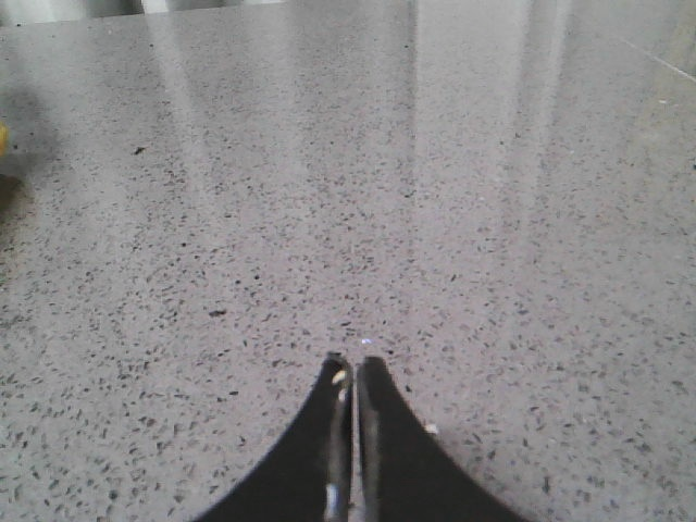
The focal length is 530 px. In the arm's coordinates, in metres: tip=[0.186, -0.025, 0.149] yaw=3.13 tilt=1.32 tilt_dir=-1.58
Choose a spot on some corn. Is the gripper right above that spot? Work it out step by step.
Corn: at (3, 137)
Where the gripper would land: (361, 494)
Offset right in the picture ~ -0.184 m
Offset up in the picture ~ 0.196 m
Picture right, in the arm's axes = (cos(yaw), sin(yaw)) = (cos(3.13), sin(3.13)) = (-1.000, 0.012)
Picture up, in the arm's axes = (-sin(yaw), cos(yaw)) = (-0.012, -1.000)
Move = offset right * picture right + offset up * picture up = -0.184 * (-1.000, 0.012) + 0.196 * (-0.012, -1.000) = (0.182, -0.198) m
Goal = tip + move = (0.186, -0.025) + (0.182, -0.198) = (0.368, -0.223) m
Distance to move = sqrt(0.182**2 + (-0.198)**2) = 0.269 m
Lined up (within 0.02 m)? 0.269 >= 0.02, so no
